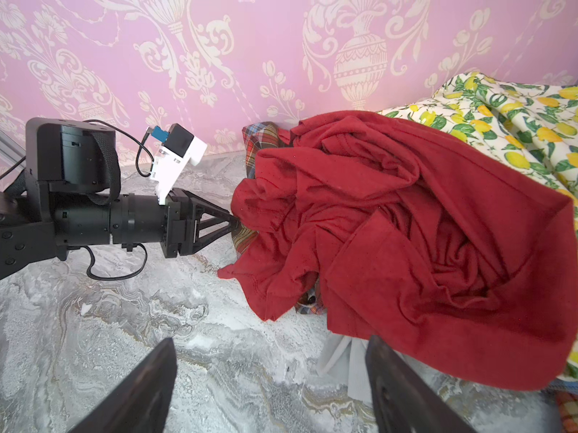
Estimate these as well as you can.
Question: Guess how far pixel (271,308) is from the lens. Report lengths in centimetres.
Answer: 29.5 centimetres.

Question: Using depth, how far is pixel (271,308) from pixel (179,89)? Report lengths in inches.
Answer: 16.0 inches.

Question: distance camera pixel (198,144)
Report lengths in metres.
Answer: 0.292 metres.

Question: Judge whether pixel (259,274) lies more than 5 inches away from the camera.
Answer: Yes.

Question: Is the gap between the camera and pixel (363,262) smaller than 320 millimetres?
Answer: Yes.

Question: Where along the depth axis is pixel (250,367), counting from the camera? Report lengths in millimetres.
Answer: 284 millimetres.

